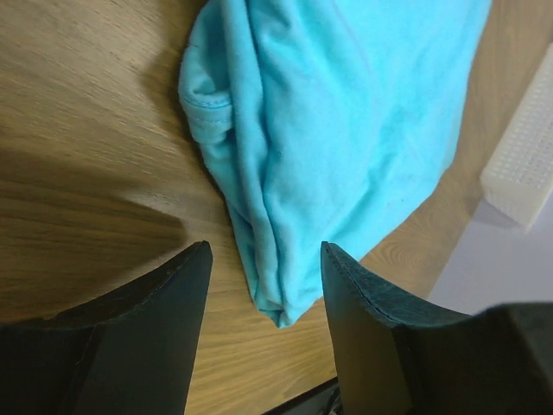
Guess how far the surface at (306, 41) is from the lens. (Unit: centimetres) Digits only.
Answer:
11.3
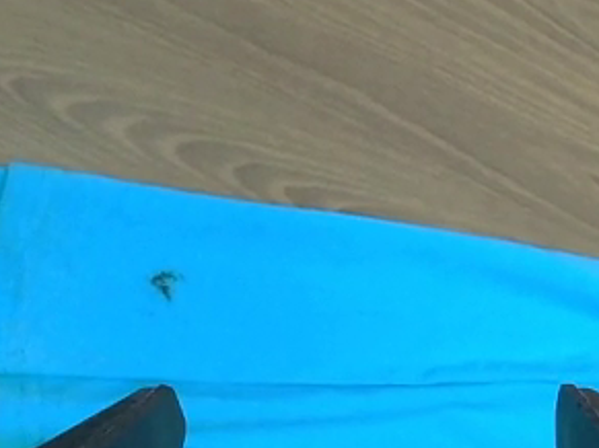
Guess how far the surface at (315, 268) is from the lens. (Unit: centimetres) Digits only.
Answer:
36.2
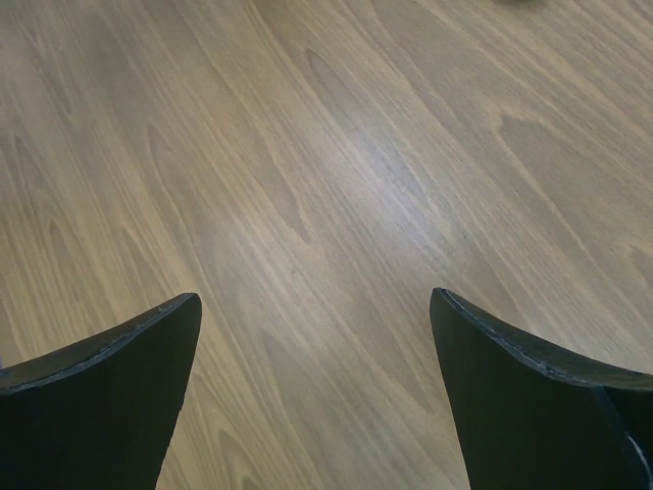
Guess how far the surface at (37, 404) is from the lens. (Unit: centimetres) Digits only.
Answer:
6.6
